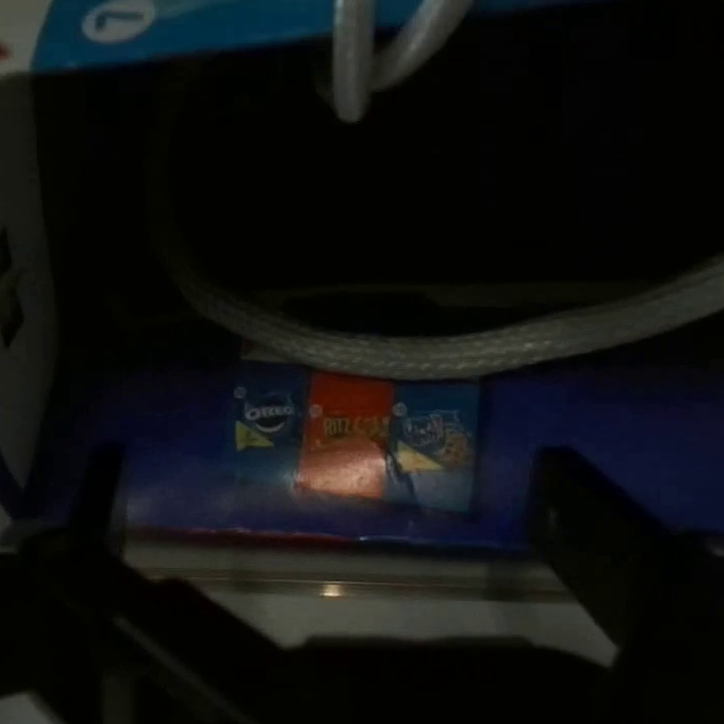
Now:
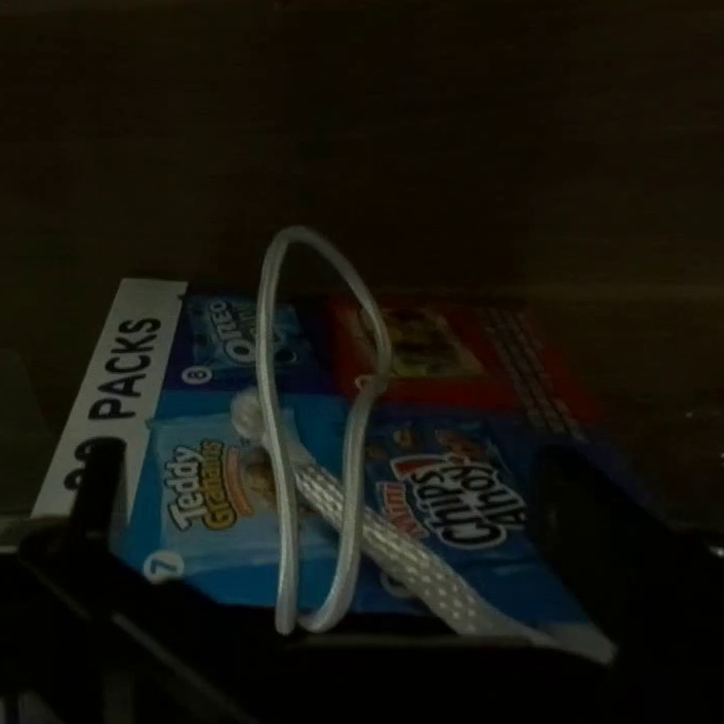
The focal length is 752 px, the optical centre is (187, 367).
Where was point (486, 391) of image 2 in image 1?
out of view
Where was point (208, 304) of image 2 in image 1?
out of view
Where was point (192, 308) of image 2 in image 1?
out of view
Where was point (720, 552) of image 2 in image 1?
on the gripper
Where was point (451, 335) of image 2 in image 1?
out of view
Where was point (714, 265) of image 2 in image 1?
out of view
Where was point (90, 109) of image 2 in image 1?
out of view
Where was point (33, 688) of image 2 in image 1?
on the gripper
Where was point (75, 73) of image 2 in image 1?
out of view
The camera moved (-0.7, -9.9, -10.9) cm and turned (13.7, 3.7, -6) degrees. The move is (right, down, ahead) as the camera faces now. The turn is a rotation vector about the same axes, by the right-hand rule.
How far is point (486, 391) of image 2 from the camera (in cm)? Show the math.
Match in image 1: out of view, so can't triangulate
Depth by eye ≈ 33.4 cm
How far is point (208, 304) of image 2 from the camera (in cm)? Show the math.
Match in image 1: out of view, so can't triangulate
Depth by eye ≈ 41.1 cm
